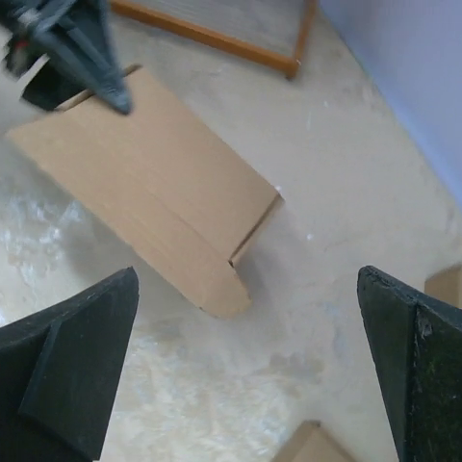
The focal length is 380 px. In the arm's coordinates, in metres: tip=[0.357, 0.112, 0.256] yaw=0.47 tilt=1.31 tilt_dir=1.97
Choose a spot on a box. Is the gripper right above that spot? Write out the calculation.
Box: pixel (311, 445)
Where the gripper would land: (182, 349)
Offset right in the image ≈ 0.113 m
Offset up in the image ≈ -0.082 m
Image right, in the arm's axes = (cos(yaw), sin(yaw)) = (cos(0.47), sin(0.47)) = (0.892, 0.453)
Image up, in the arm's axes = (-sin(yaw), cos(yaw)) = (-0.453, 0.892)
Move = offset right × image right + offset up × image up = 0.113 × (0.892, 0.453) + (-0.082) × (-0.453, 0.892) = (0.138, -0.022) m
New position = tip + move = (0.357, 0.112) + (0.138, -0.022) = (0.495, 0.090) m
Length of the move = √(0.138² + (-0.022)²) = 0.140 m
Lined up (within 0.02 m)? 0.140 ≥ 0.02, so no
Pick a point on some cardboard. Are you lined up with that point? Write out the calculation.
Cardboard: pixel (150, 170)
Where the gripper would land: (182, 349)
Offset right in the image ≈ -0.045 m
Offset up in the image ≈ 0.127 m
Image right, in the arm's axes = (cos(yaw), sin(yaw)) = (cos(0.47), sin(0.47)) = (0.892, 0.453)
Image up, in the arm's axes = (-sin(yaw), cos(yaw)) = (-0.453, 0.892)
Move = offset right × image right + offset up × image up = -0.045 × (0.892, 0.453) + 0.127 × (-0.453, 0.892) = (-0.098, 0.093) m
New position = tip + move = (0.357, 0.112) + (-0.098, 0.093) = (0.259, 0.205) m
Length of the move = √((-0.098)² + 0.093²) = 0.135 m
Lined up (within 0.02 m)? 0.135 ≥ 0.02, so no
